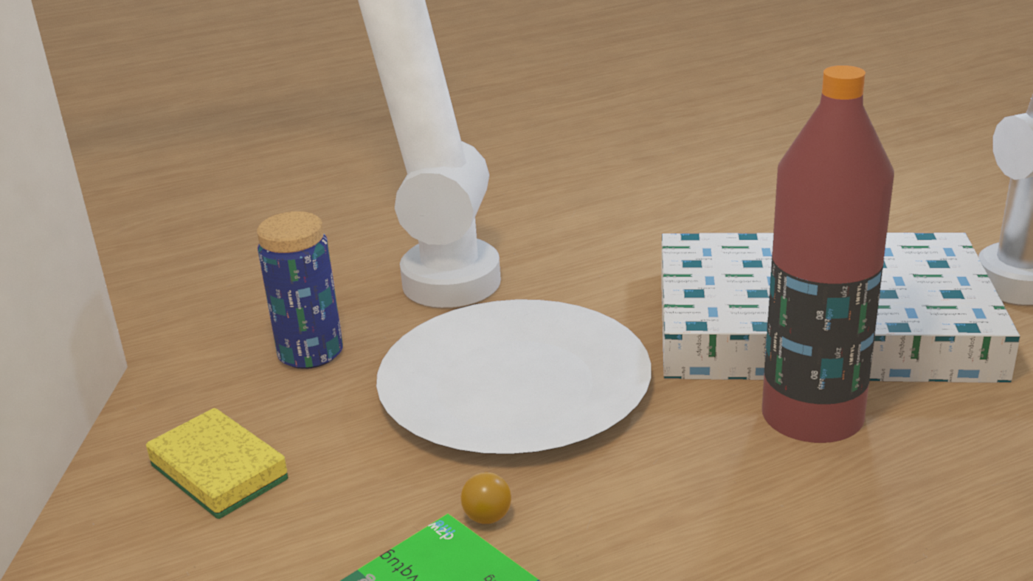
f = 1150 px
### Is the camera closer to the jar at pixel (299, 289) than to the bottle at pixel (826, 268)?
no

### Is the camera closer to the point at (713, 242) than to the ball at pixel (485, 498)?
no

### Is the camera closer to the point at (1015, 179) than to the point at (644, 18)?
yes

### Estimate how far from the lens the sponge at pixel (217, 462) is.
949 millimetres

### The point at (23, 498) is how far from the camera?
916 millimetres

